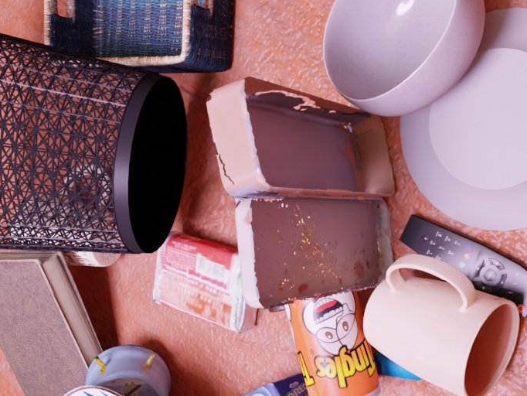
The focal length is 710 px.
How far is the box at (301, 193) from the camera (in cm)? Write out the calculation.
Opposite edges: (260, 79), (260, 309)
True size ~ 17.1 cm
Size in the image = 309 - 79 = 230 px
Distance from the camera = focal length * true size / size in the image = 710 * 17.1 / 230 = 52.8 cm
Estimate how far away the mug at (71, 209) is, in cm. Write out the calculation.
Opposite edges: (9, 230), (117, 231)
True size ~ 11.7 cm
Size in the image = sqrt((117 - 9)**2 + (231 - 230)**2) = 108 px
Distance from the camera = focal length * true size / size in the image = 710 * 11.7 / 108 = 76.9 cm
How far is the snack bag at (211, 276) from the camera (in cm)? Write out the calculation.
Opposite edges: (154, 276), (257, 310)
True size ~ 10.8 cm
Size in the image = sqrt((257 - 154)**2 + (310 - 276)**2) = 108 px
Distance from the camera = focal length * true size / size in the image = 710 * 10.8 / 108 = 71.0 cm
